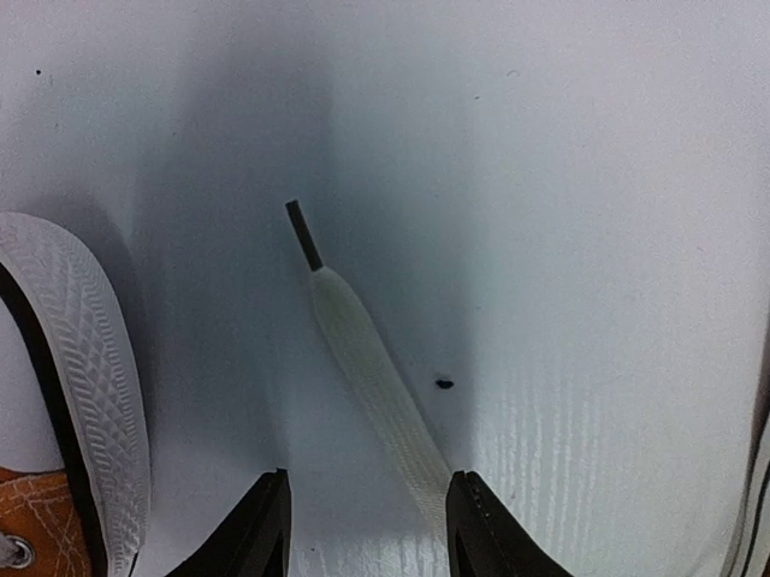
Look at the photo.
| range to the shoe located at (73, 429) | 63 mm |
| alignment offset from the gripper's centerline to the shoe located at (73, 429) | 61 mm left, 33 mm up |
